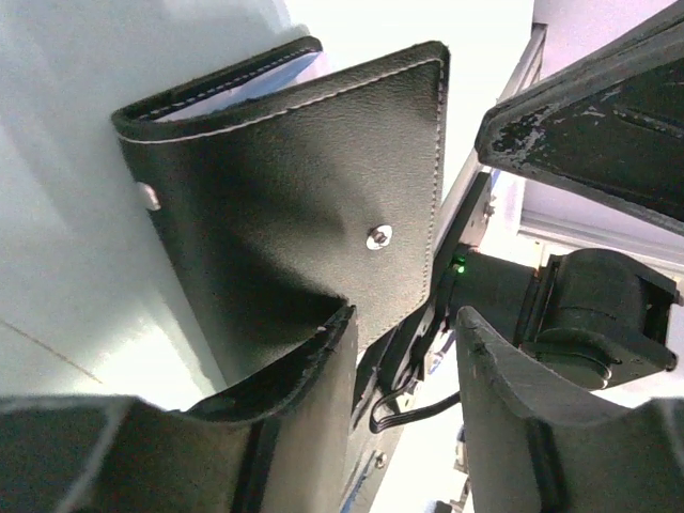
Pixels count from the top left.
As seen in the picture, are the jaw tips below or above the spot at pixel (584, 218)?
Below.
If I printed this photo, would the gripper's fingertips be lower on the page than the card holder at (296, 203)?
Yes.
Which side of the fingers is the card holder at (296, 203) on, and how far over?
Left by 1.0 inches.
